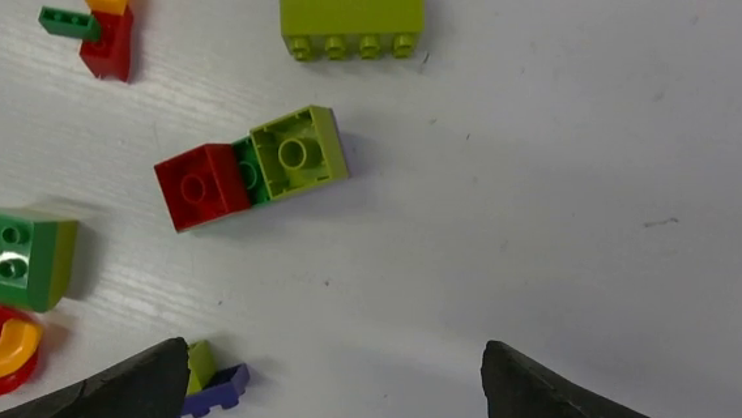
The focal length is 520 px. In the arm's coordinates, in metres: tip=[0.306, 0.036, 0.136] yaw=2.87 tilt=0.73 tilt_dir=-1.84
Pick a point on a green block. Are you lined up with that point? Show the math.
Green block: pixel (298, 146)
Spot straight below the gripper: (345, 288)
Offset right in the picture ≈ -0.019 m
Offset up in the picture ≈ 0.068 m
Picture right, in the arm's axes = (cos(yaw), sin(yaw)) = (cos(2.87), sin(2.87)) = (-0.963, 0.268)
Picture up, in the arm's axes = (-sin(yaw), cos(yaw)) = (-0.268, -0.963)
Move = offset right × picture right + offset up × picture up = -0.019 × (-0.963, 0.268) + 0.068 × (-0.268, -0.963) = (0.000, -0.071) m
New position = tip + move = (0.306, 0.036) + (0.000, -0.071) = (0.306, -0.035) m
Distance to move = √(0.000² + (-0.071)²) = 0.071 m
Lined up (within 0.02 m)? 0.071 ≥ 0.02, so no
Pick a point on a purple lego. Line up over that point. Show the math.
Purple lego: pixel (226, 387)
Spot straight below the gripper: (345, 288)
Offset right in the picture ≈ -0.058 m
Offset up in the picture ≈ -0.045 m
Picture right, in the arm's axes = (cos(yaw), sin(yaw)) = (cos(2.87), sin(2.87)) = (-0.963, 0.268)
Picture up, in the arm's axes = (-sin(yaw), cos(yaw)) = (-0.268, -0.963)
Move = offset right × picture right + offset up × picture up = -0.058 × (-0.963, 0.268) + (-0.045) × (-0.268, -0.963) = (0.068, 0.028) m
New position = tip + move = (0.306, 0.036) + (0.068, 0.028) = (0.374, 0.064) m
Distance to move = √(0.068² + 0.028²) = 0.074 m
Lined up before moving (within 0.02 m)? 0.074 ≥ 0.02, so no
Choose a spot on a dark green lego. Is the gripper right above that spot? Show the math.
Dark green lego: pixel (63, 22)
Spot straight below the gripper: (345, 288)
Offset right in the picture ≈ -0.128 m
Offset up in the picture ≈ 0.126 m
Picture right, in the arm's axes = (cos(yaw), sin(yaw)) = (cos(2.87), sin(2.87)) = (-0.963, 0.268)
Picture up, in the arm's axes = (-sin(yaw), cos(yaw)) = (-0.268, -0.963)
Move = offset right × picture right + offset up × picture up = -0.128 × (-0.963, 0.268) + 0.126 × (-0.268, -0.963) = (0.089, -0.156) m
New position = tip + move = (0.306, 0.036) + (0.089, -0.156) = (0.395, -0.120) m
Distance to move = √(0.089² + (-0.156)²) = 0.180 m
Lined up (within 0.02 m)? 0.180 ≥ 0.02, so no
